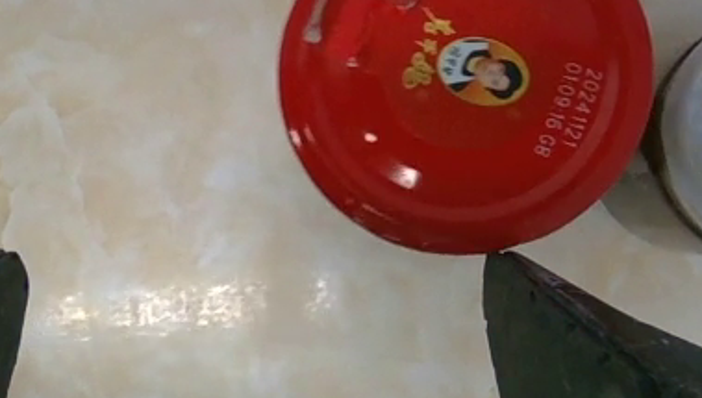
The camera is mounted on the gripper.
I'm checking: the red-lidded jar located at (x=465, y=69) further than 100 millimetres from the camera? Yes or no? yes
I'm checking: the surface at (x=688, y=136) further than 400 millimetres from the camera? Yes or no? no
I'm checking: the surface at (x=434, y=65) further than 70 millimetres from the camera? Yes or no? yes
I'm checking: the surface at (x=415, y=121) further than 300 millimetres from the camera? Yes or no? no
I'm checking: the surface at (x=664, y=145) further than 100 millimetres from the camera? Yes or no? yes
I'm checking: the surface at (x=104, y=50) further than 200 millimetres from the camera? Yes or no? yes
